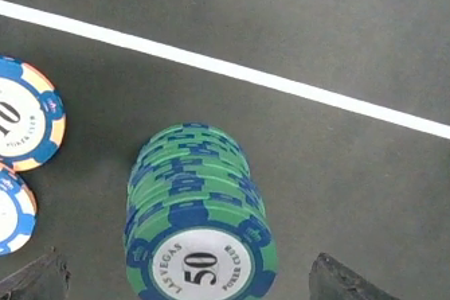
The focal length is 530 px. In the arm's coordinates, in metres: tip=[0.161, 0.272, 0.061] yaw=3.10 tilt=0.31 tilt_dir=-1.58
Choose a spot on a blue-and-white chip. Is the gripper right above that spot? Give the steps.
Blue-and-white chip: pixel (0, 108)
Going straight down, the gripper lands at: (186, 267)
Error right in the picture ≈ -0.060 m
Error up in the picture ≈ 0.031 m
Picture right, in the arm's axes = (cos(yaw), sin(yaw)) = (cos(3.10), sin(3.10)) = (-0.999, 0.042)
Picture up, in the arm's axes = (-sin(yaw), cos(yaw)) = (-0.042, -0.999)
Move = error right × picture right + error up × picture up = -0.060 × (-0.999, 0.042) + 0.031 × (-0.042, -0.999) = (0.059, -0.033) m
New position = tip + move = (0.161, 0.272) + (0.059, -0.033) = (0.220, 0.239) m
Length of the move = √(0.059² + (-0.033)²) = 0.068 m
Lined up (within 0.02 m)? 0.068 ≥ 0.02, so no
